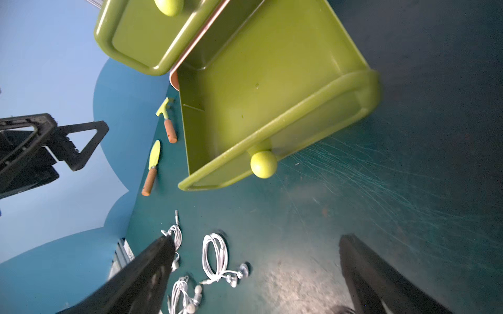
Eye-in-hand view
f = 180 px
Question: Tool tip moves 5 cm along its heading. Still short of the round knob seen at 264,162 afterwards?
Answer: yes

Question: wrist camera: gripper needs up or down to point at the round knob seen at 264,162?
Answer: up

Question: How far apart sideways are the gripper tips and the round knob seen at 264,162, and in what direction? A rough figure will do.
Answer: right 1 cm

